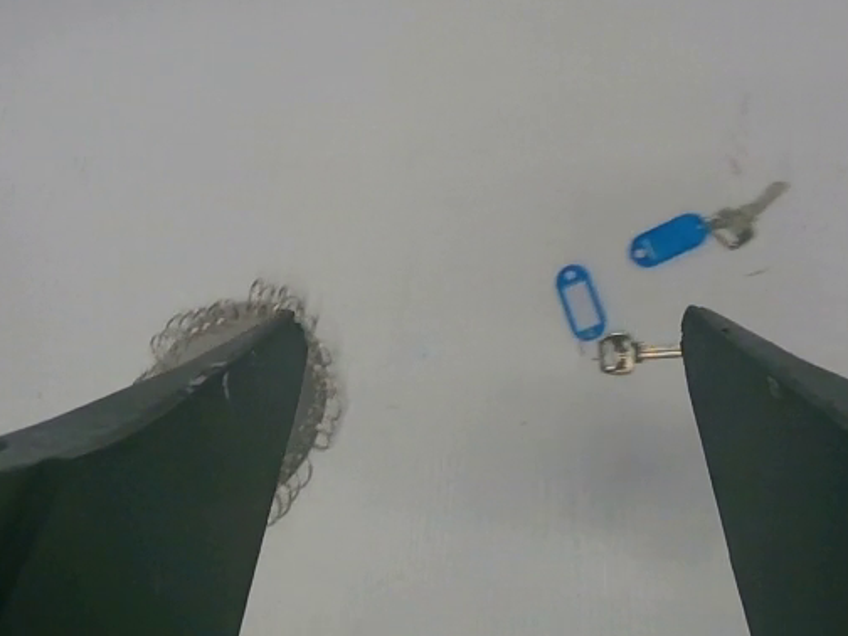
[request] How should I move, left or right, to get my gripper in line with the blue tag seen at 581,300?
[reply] Right
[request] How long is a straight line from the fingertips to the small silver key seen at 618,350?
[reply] Roughly 0.248 metres
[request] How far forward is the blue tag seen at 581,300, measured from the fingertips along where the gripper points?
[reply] Roughly 0.147 metres
